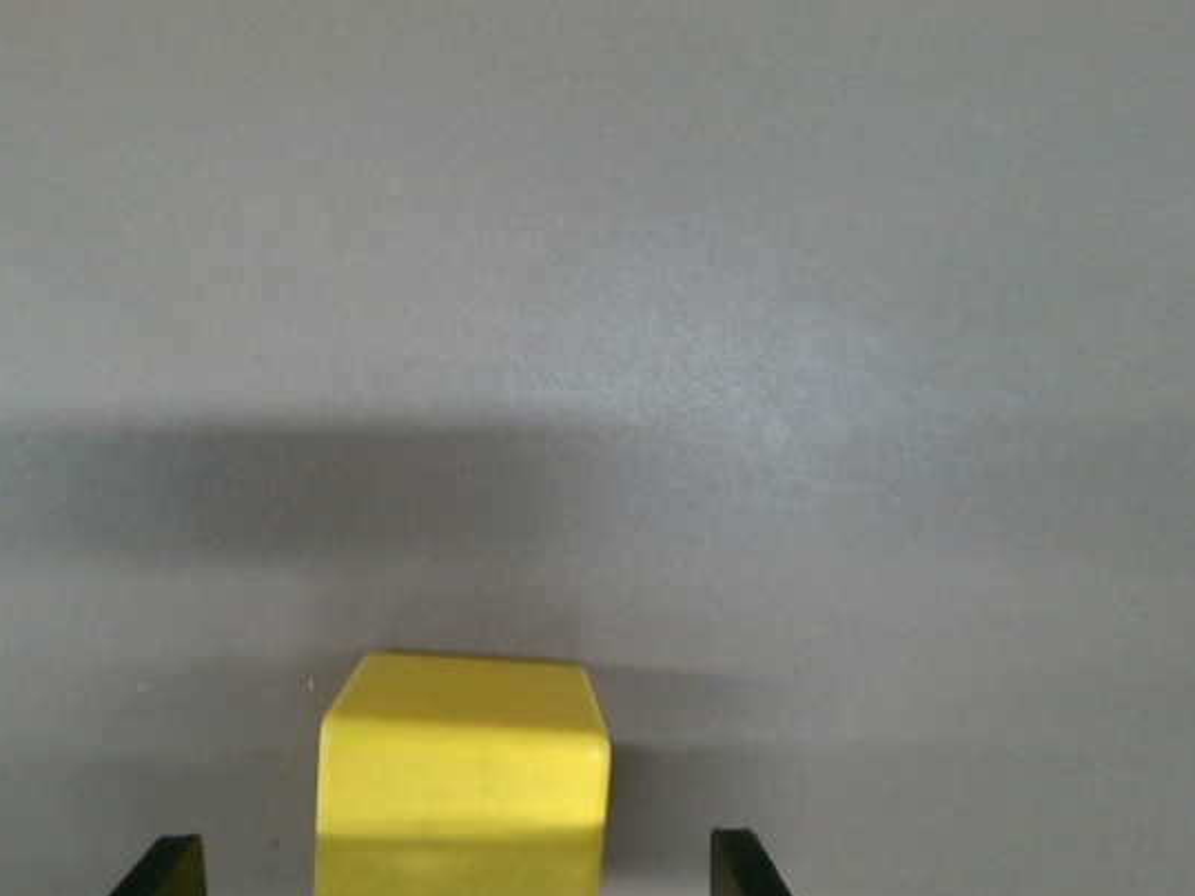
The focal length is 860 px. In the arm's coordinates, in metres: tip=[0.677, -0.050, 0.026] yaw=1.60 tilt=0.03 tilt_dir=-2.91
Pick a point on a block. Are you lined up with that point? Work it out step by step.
Block: pixel (460, 832)
Going straight down, the gripper lands at: (458, 848)
Offset right in the picture ~ 0.001 m
Offset up in the picture ~ 0.010 m
Picture right, in the arm's axes = (cos(yaw), sin(yaw)) = (cos(1.60), sin(1.60)) = (-0.029, 1.000)
Picture up, in the arm's axes = (-sin(yaw), cos(yaw)) = (-1.000, -0.029)
Move = offset right * picture right + offset up * picture up = 0.001 * (-0.029, 1.000) + 0.010 * (-1.000, -0.029) = (-0.010, 0.001) m
New position = tip + move = (0.677, -0.050) + (-0.010, 0.001) = (0.667, -0.049) m
Distance to move = sqrt((-0.010)**2 + 0.001**2) = 0.010 m
Lined up (within 0.02 m)? 0.010 < 0.02, so yes
